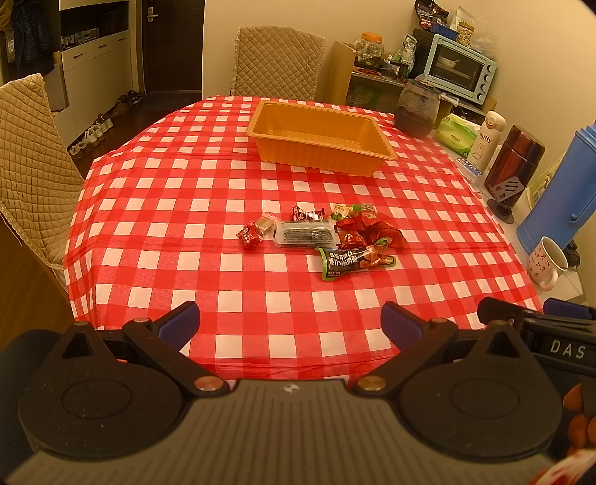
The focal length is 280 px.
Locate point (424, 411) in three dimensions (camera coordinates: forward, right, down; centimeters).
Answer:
(4.6, 2.9, 3.8)

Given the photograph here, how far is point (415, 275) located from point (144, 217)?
409 mm

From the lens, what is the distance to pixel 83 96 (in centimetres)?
167.7

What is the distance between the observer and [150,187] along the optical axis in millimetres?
427

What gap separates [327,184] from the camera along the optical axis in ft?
1.60

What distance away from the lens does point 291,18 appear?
1.17m

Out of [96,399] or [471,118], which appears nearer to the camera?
[96,399]

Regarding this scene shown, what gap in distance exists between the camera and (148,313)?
0.28 m

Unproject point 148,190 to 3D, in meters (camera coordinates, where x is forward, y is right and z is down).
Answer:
(0.422, -0.240, -0.076)

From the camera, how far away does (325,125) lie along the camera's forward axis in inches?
24.15

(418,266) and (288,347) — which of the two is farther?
(418,266)

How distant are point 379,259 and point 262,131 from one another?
363mm

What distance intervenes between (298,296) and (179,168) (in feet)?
1.05

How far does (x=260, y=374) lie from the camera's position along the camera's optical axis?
25.3 cm

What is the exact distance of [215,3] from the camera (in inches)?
42.08

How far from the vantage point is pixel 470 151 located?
65.9cm

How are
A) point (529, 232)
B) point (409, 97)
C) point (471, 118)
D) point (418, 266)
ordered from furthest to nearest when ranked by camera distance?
point (471, 118) > point (409, 97) > point (529, 232) > point (418, 266)

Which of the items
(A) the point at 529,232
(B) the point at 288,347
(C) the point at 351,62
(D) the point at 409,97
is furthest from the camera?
(C) the point at 351,62

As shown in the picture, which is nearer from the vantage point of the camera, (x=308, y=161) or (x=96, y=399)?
(x=96, y=399)

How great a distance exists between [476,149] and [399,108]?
25.9cm

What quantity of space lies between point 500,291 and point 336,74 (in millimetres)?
1286

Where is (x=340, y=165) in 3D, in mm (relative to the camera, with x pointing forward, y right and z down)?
(499, 92, -131)

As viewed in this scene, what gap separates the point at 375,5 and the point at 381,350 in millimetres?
1678
